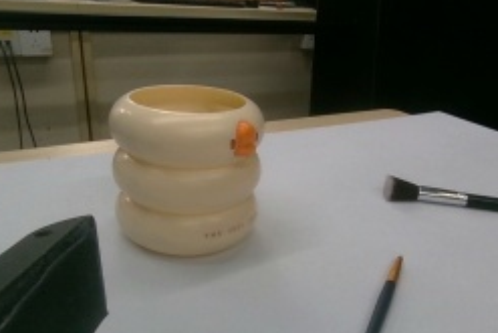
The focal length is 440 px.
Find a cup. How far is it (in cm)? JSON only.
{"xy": [186, 170], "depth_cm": 27.1}
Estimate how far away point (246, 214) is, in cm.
31.0
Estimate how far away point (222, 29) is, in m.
1.23
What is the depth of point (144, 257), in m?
0.30
